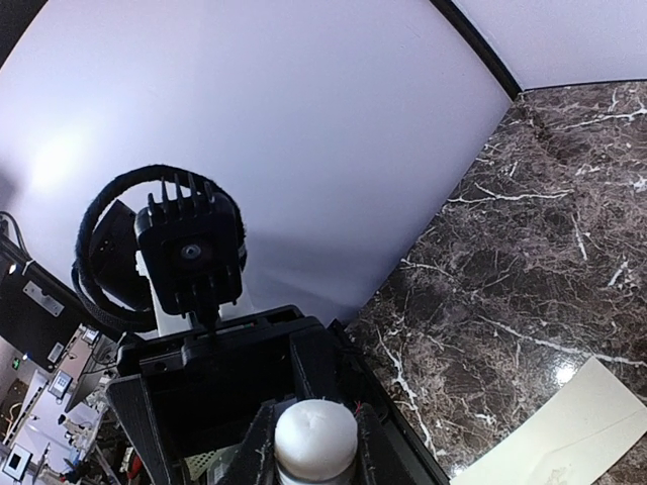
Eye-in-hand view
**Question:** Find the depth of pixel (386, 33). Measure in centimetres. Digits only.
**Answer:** 63.3

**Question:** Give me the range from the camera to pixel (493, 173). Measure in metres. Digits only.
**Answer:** 0.612

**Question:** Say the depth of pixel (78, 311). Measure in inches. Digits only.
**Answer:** 23.2

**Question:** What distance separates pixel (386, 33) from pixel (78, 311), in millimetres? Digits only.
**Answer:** 866

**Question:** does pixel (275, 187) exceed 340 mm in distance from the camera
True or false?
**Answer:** true

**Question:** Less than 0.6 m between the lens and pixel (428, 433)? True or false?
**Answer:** true

